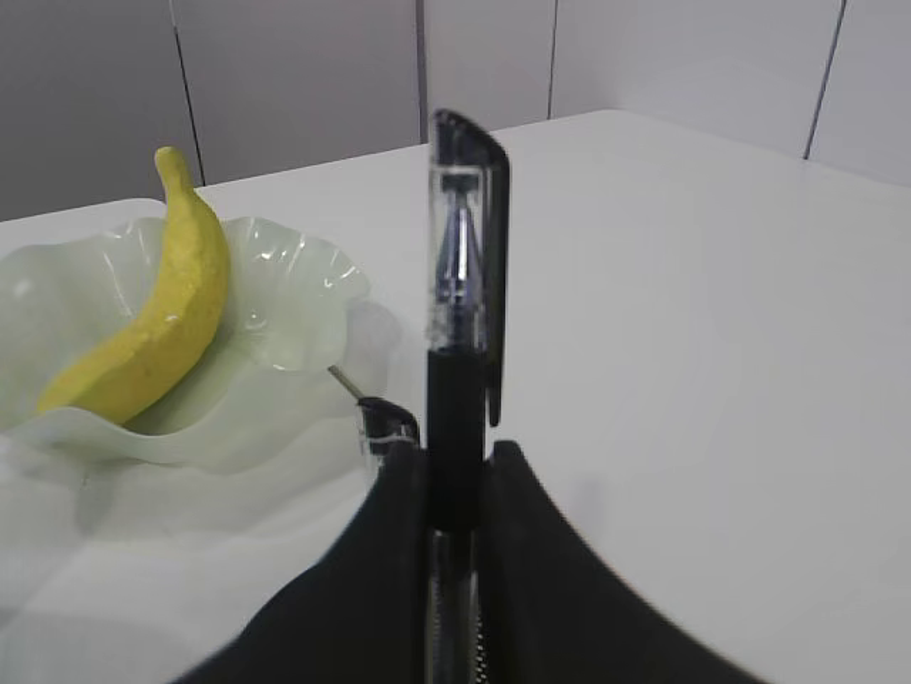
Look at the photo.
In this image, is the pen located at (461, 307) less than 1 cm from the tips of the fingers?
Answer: No.
